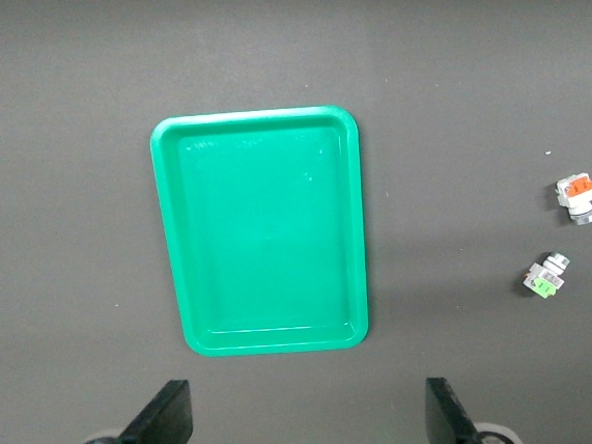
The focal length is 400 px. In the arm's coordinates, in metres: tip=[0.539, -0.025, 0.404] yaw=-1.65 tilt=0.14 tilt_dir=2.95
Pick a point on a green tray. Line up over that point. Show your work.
Green tray: at (259, 187)
Where the gripper would land: (332, 233)
Offset right in the picture ≈ -0.097 m
Offset up in the picture ≈ 0.065 m
Picture right, in the arm's axes = (cos(yaw), sin(yaw)) = (cos(-1.65), sin(-1.65)) = (-0.079, -0.997)
Picture up, in the arm's axes = (-sin(yaw), cos(yaw)) = (0.997, -0.079)
Move = offset right × picture right + offset up × picture up = -0.097 × (-0.079, -0.997) + 0.065 × (0.997, -0.079) = (0.072, 0.092) m
New position = tip + move = (0.539, -0.025) + (0.072, 0.092) = (0.611, 0.067) m
Length of the move = √(0.072² + 0.092²) = 0.117 m
Already lined up (within 0.02 m)? 0.117 ≥ 0.02, so no
